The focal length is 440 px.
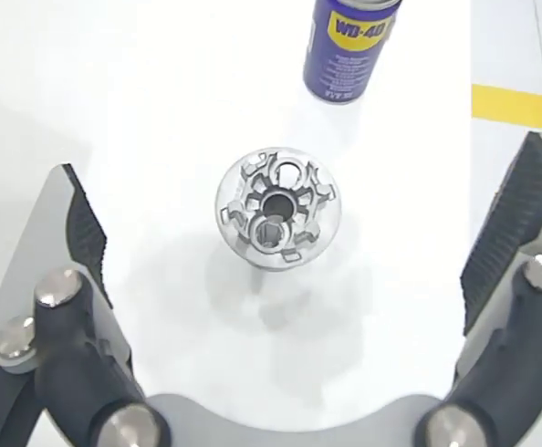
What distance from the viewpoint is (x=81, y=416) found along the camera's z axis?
0.07 metres

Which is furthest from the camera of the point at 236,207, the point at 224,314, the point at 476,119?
the point at 476,119

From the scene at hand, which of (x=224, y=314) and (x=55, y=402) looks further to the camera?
(x=224, y=314)

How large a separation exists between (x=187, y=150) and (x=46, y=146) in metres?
0.08

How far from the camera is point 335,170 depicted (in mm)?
268

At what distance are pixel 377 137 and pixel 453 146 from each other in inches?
1.97

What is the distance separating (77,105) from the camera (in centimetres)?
27.7

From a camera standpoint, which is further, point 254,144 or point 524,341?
point 254,144

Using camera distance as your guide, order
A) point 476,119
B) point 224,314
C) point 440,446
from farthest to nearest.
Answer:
point 476,119
point 224,314
point 440,446

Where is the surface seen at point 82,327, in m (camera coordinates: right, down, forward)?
(-0.032, 0.018, 0.084)

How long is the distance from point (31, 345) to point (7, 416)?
12mm

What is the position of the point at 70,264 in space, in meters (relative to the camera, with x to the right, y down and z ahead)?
(-0.039, 0.008, 0.092)

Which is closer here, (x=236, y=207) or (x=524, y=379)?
(x=524, y=379)

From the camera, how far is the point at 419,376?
24.5 cm

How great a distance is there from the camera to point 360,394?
0.800ft

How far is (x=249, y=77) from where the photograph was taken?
282 mm

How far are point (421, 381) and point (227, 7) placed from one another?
0.26 meters

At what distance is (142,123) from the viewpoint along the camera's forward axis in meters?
0.28

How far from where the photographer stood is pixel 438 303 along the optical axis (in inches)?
9.94

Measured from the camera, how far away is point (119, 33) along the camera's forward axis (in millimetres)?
288

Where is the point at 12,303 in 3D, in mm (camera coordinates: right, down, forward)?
(-49, 15, 92)

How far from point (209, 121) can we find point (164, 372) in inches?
5.39

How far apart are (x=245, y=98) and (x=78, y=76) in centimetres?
10.8
